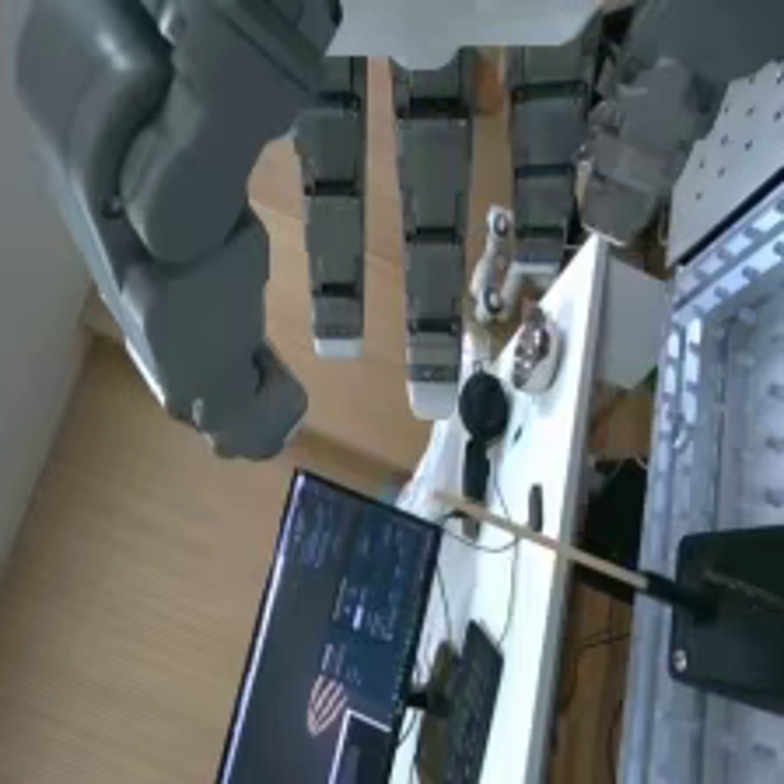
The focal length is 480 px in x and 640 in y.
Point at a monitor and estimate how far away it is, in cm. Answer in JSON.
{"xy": [323, 687], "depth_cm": 94.9}
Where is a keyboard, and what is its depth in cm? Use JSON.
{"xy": [477, 680], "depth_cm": 78.6}
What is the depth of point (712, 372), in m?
0.352
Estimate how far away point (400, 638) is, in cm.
95.6
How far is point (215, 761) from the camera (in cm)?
239.8
